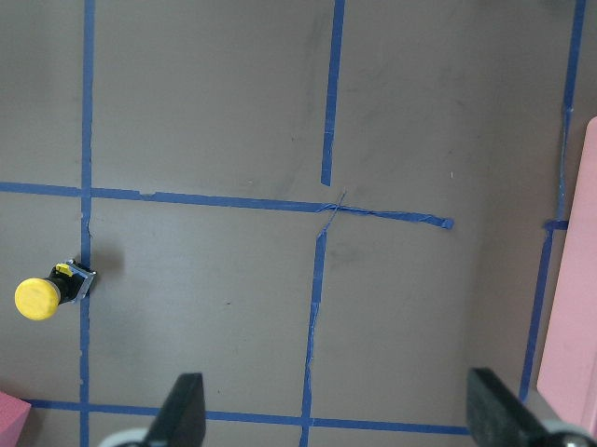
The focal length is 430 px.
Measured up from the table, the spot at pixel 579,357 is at 6.2 centimeters.
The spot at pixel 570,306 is 3.1 centimeters above the table.
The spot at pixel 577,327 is 5.0 centimeters above the table.
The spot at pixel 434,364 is 0.0 centimeters above the table.
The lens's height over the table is 44.2 centimeters.
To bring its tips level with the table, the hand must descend 29.1 centimeters.
